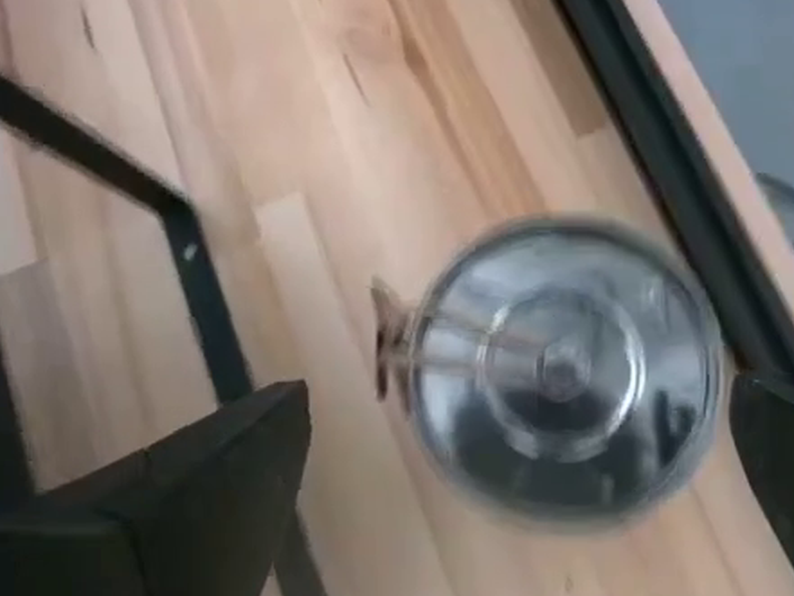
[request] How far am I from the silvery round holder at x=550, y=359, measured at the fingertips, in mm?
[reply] 45
